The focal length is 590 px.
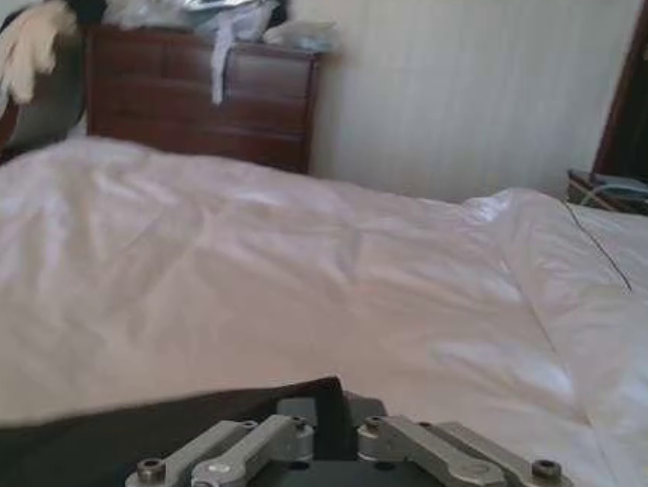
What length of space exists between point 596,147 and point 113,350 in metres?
3.353

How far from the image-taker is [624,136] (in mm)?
3264

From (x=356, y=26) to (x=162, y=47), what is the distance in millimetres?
1065

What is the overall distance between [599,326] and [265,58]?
240.6cm

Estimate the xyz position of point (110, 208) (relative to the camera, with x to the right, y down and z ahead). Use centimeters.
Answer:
(-40.1, -6.5, 109.7)

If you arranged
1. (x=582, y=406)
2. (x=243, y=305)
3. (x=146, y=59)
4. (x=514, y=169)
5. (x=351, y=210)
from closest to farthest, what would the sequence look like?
(x=582, y=406)
(x=243, y=305)
(x=351, y=210)
(x=146, y=59)
(x=514, y=169)

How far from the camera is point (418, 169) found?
138.20 inches

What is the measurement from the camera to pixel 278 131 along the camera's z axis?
2.979 metres

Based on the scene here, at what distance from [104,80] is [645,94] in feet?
9.126

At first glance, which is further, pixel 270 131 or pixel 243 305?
pixel 270 131

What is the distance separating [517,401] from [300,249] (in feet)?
1.596

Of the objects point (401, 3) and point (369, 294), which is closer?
point (369, 294)

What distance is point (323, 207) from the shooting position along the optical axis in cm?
131.3

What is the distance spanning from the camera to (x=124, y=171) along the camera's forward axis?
53.56 inches

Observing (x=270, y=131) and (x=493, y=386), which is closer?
(x=493, y=386)

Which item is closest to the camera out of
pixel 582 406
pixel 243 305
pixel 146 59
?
pixel 582 406

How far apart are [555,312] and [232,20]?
241.8 cm

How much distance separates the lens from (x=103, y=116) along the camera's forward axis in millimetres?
3002

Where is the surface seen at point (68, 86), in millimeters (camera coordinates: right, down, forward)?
(-1331, -816, 3050)

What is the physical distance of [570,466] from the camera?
55.1cm

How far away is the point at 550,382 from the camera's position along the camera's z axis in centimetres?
69.6

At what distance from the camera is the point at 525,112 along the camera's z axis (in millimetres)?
3370

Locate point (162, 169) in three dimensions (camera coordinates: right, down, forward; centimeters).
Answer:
(-39.3, -17.8, 142.6)
